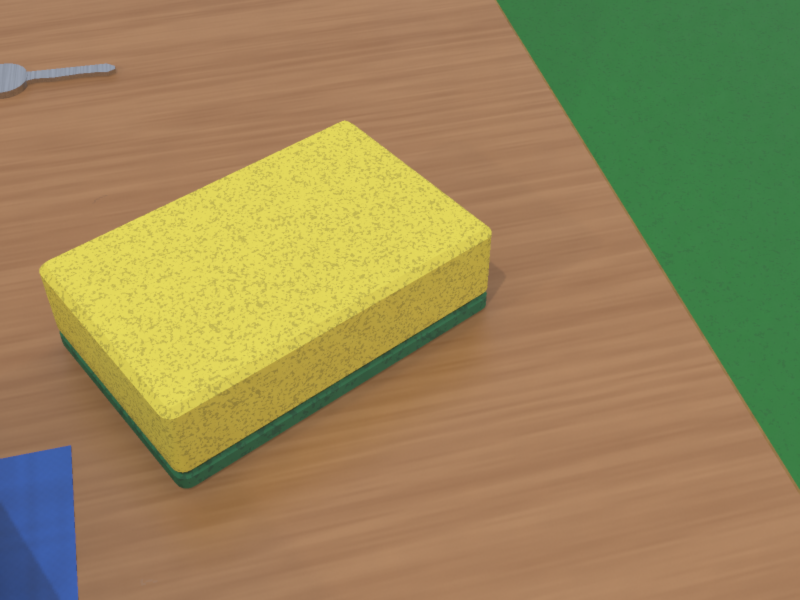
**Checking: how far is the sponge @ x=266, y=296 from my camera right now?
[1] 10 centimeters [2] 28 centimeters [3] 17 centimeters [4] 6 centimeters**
[2]

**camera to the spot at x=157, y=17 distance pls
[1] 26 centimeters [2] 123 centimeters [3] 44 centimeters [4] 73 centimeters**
[3]

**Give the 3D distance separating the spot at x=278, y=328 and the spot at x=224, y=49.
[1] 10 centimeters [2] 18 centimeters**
[2]

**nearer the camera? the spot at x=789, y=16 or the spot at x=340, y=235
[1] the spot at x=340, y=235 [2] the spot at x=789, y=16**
[1]

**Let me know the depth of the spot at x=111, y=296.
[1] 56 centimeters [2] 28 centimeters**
[2]

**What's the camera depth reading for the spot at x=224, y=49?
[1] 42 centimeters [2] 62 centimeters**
[1]

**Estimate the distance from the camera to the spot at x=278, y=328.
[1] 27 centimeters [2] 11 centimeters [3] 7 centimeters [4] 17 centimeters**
[1]

